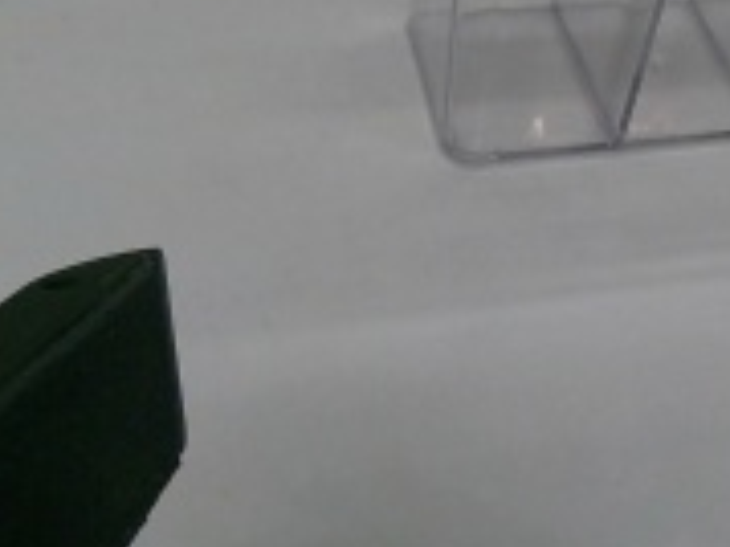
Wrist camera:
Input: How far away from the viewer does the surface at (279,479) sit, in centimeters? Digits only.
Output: 16.8
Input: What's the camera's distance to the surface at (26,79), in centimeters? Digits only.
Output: 23.4
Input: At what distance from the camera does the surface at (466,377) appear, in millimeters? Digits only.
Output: 179
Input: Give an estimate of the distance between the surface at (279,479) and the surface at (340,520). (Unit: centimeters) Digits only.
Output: 1.4
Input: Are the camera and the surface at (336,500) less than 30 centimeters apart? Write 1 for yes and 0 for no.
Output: 1
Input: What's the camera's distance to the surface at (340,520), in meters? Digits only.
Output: 0.162
